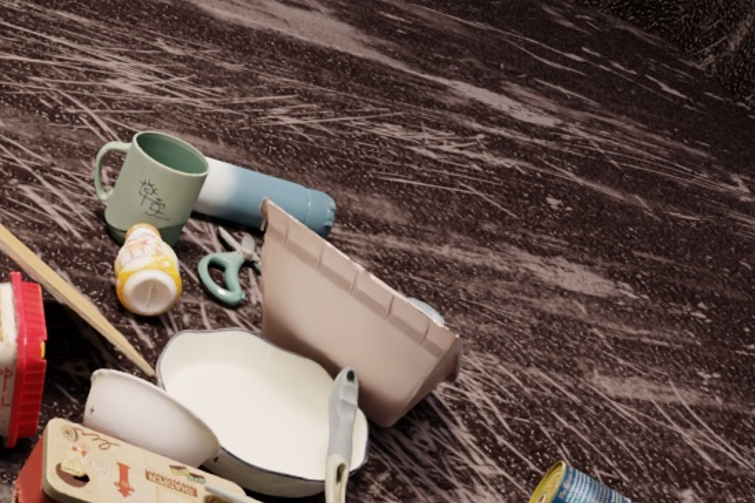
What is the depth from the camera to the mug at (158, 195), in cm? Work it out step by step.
Edges: (92, 175), (208, 175)
Actual size parallel to the image plane ≈ 12.0 cm
Size in pixels = 208 - 92 = 116 px
Focal length ≈ 1260 px
Distance from the camera = focal length * actual size / size in pixels = 1260 * 12.0 / 116 = 130.3 cm
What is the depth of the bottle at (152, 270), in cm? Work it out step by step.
Edges: (145, 223), (145, 316)
Actual size parallel to the image plane ≈ 9.2 cm
Size in pixels = 316 - 223 = 93 px
Distance from the camera = focal length * actual size / size in pixels = 1260 * 9.2 / 93 = 124.6 cm
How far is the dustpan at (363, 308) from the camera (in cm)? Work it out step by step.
Edges: (264, 235), (456, 375)
Actual size parallel to the image plane ≈ 23.1 cm
Size in pixels = sqrt((456 - 264)^2 + (375 - 235)^2) = 238 px
Distance from the camera = focal length * actual size / size in pixels = 1260 * 23.1 / 238 = 122.3 cm
